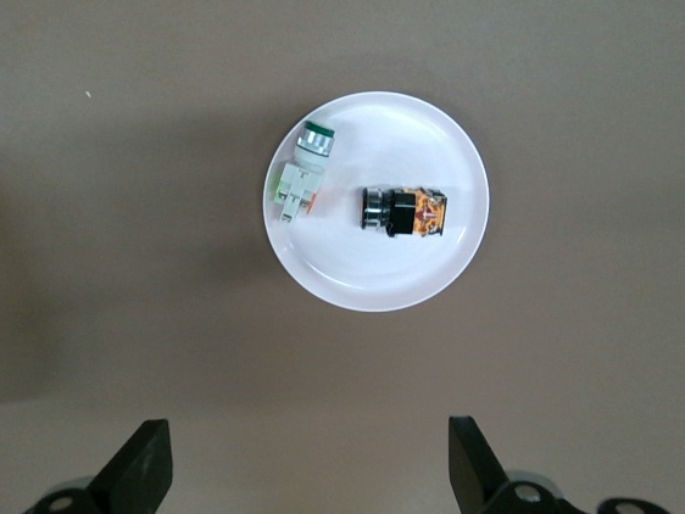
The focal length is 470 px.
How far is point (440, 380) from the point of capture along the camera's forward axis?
0.457 m

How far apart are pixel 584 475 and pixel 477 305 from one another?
23.3cm

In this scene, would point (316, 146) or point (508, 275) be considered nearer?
point (316, 146)

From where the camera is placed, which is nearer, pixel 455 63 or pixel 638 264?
pixel 455 63

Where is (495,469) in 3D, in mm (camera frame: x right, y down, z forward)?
(38, 53, 116)

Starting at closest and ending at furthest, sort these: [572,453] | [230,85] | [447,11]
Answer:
[447,11], [230,85], [572,453]

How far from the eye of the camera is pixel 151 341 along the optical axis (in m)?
0.455

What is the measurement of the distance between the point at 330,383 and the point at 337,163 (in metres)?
0.214

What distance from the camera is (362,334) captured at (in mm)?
444

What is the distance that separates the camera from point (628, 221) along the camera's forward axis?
39.8 cm

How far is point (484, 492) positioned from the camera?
4.47 inches

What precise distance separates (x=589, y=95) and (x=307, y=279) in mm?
271

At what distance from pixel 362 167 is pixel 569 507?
0.316 meters

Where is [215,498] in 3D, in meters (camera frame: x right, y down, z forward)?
(-0.141, 0.268, 0.519)

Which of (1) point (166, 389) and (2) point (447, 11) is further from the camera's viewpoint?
(1) point (166, 389)

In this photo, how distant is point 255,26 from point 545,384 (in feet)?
1.345

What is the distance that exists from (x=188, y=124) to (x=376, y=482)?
0.403 meters

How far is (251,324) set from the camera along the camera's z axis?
0.445 meters

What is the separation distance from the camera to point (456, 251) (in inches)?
16.00

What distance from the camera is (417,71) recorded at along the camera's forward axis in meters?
0.366

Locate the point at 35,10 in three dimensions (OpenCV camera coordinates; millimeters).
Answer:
(-238, -191, 360)

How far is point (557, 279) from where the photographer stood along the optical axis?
418mm

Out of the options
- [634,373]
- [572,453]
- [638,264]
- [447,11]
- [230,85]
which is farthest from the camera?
[572,453]
